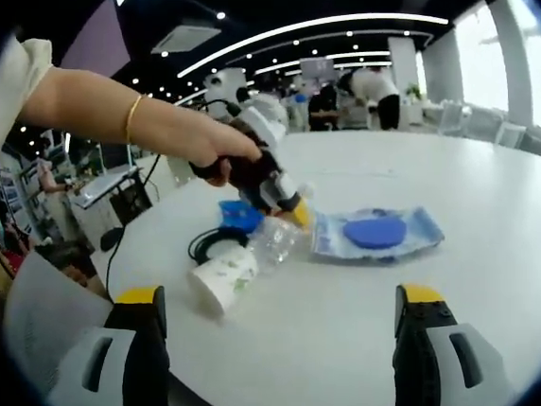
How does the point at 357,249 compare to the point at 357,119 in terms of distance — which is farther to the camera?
the point at 357,119

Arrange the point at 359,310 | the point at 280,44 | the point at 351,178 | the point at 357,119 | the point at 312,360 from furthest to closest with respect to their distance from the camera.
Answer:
the point at 280,44, the point at 357,119, the point at 351,178, the point at 359,310, the point at 312,360

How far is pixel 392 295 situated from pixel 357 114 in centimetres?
299.1

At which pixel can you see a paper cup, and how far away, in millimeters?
[222,273], 224 millimeters

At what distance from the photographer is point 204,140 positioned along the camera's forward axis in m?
0.194

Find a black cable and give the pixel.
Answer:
(203,243)

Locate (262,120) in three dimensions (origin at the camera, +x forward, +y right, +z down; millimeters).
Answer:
(240, -11, -104)

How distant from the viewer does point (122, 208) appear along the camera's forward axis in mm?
1452

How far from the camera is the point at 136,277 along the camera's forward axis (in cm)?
31.6

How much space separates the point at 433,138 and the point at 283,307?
1005mm

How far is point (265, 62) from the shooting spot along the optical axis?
4775 millimetres

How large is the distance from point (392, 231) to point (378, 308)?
13.7 cm

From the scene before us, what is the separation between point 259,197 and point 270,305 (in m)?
0.145

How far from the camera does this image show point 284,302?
0.233m

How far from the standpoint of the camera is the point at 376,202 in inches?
14.83

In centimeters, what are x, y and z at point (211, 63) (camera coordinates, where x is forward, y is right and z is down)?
(442.9, -167.7, -384.6)

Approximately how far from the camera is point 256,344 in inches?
7.32

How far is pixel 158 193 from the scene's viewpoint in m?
1.924

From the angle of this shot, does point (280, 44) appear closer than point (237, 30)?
No
